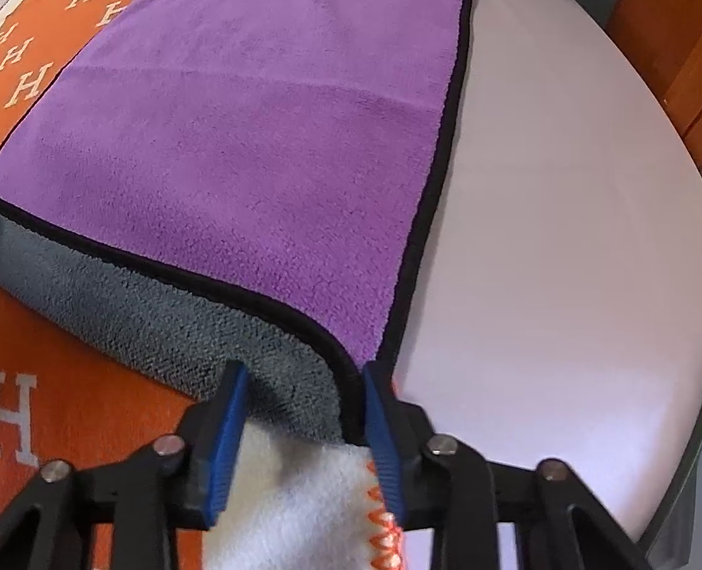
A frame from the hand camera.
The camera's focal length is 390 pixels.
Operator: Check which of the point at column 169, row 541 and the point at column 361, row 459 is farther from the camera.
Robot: That would be the point at column 361, row 459.
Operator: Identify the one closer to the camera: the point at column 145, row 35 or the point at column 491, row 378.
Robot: It looks like the point at column 491, row 378 is nearer.
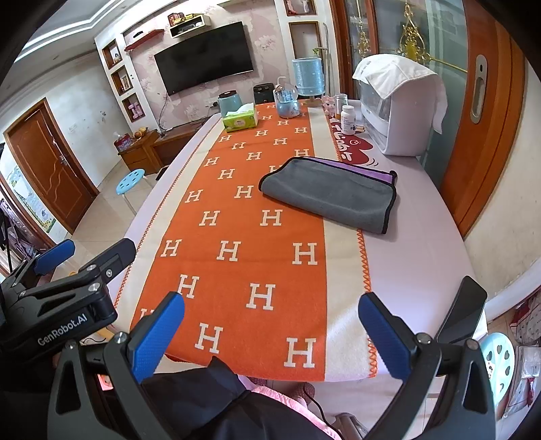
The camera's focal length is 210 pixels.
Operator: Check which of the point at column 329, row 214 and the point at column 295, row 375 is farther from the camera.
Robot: That would be the point at column 329, row 214.
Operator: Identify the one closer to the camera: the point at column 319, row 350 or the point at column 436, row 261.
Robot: It looks like the point at column 319, row 350 is nearer.
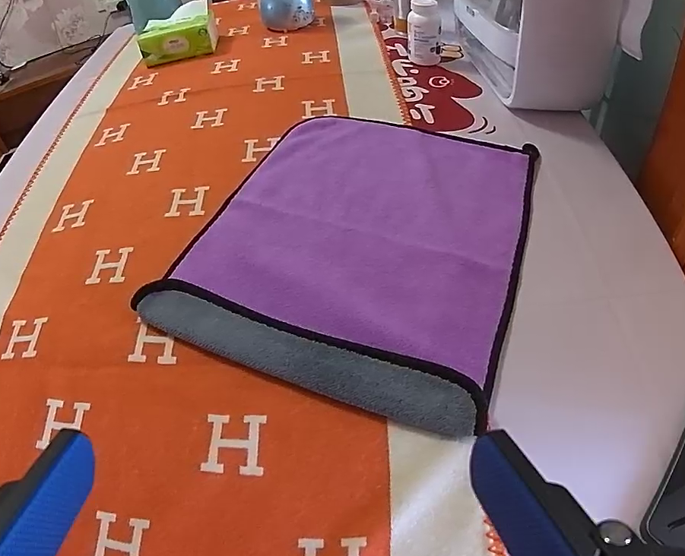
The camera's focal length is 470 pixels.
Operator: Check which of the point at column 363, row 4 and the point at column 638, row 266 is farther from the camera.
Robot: That would be the point at column 363, row 4.
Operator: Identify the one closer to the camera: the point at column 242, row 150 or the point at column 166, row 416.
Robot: It looks like the point at column 166, row 416 is nearer.
